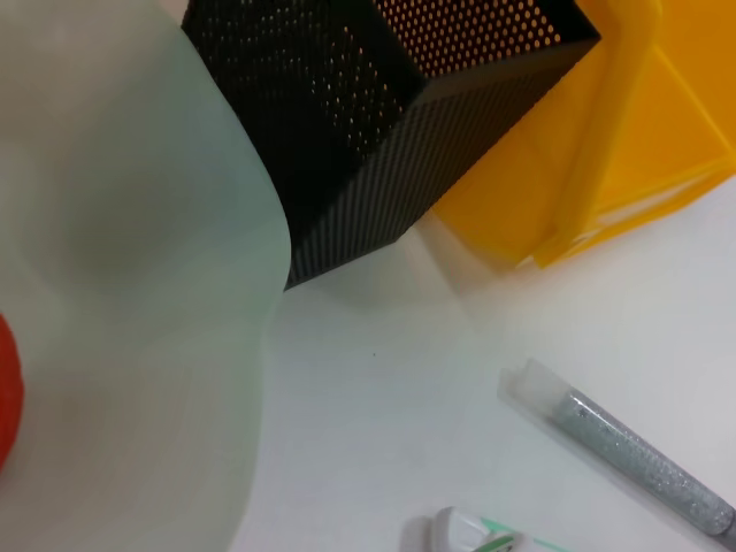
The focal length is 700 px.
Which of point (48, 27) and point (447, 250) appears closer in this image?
point (48, 27)

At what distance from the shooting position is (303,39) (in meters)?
0.166

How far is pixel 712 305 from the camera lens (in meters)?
0.346

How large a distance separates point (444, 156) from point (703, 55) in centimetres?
17.0

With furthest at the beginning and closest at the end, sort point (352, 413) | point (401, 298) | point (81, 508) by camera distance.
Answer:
point (401, 298), point (352, 413), point (81, 508)

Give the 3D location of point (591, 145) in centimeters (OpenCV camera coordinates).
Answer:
(6.9, -4.0, 20.9)

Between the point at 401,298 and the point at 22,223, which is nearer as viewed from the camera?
the point at 22,223

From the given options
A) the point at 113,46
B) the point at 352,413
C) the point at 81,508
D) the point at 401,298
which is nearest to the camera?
the point at 81,508

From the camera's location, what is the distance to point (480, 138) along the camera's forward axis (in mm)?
203

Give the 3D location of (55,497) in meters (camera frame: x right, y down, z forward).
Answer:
(-0.073, 0.053, 0.170)

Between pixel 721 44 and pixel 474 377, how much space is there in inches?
6.96

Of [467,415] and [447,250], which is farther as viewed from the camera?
[447,250]

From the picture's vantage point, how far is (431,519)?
0.221 metres

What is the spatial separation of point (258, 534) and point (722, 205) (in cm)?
32.7

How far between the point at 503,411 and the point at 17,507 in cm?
15.9

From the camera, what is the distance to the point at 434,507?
0.223 meters

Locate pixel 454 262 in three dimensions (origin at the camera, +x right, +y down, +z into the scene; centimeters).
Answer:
(3.8, -0.7, 27.8)

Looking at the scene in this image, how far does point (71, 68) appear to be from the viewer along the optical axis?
0.202 meters

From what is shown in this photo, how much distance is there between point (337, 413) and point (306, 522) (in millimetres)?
35

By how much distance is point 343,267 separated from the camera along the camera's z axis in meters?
0.251

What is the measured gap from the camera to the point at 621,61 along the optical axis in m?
0.194

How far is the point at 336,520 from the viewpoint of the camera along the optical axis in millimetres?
207
